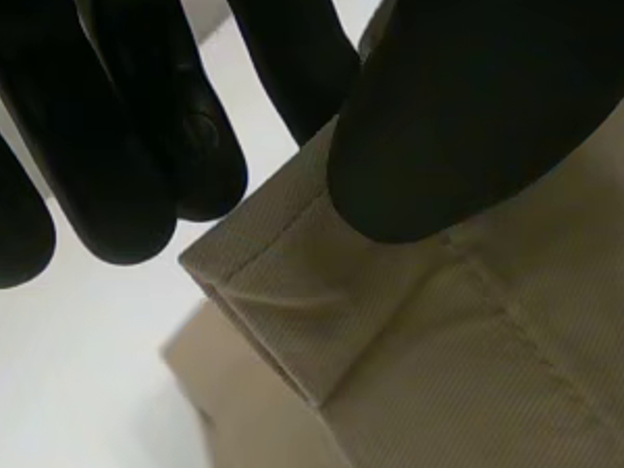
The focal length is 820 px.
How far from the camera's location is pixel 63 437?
364 millimetres

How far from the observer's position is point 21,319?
48.9cm

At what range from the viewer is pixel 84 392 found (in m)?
0.383

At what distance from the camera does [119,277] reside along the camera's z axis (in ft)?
1.484

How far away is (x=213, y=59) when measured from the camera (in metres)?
0.647

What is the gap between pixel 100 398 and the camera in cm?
37.1
